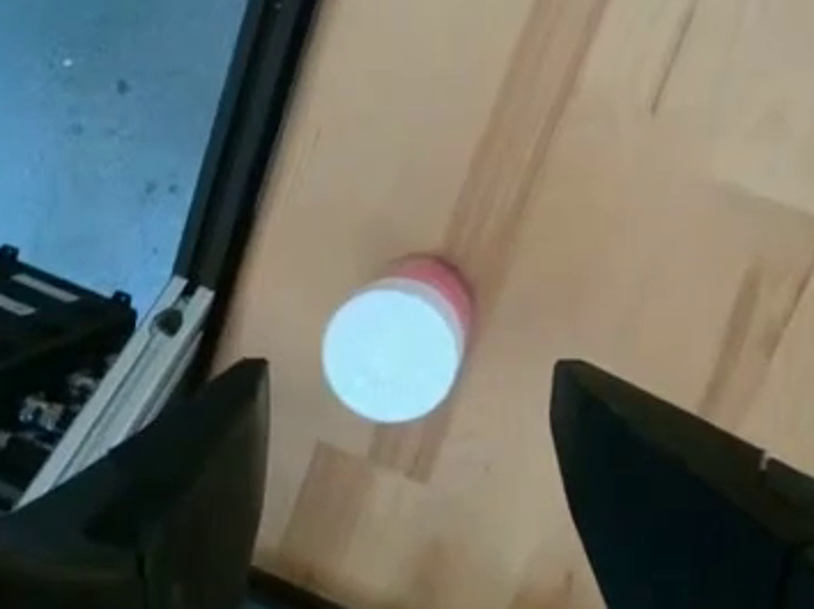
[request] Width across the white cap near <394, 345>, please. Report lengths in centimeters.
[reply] Approx. 4.1 cm
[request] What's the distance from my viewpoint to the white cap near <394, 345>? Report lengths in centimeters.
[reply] Approx. 20.8 cm
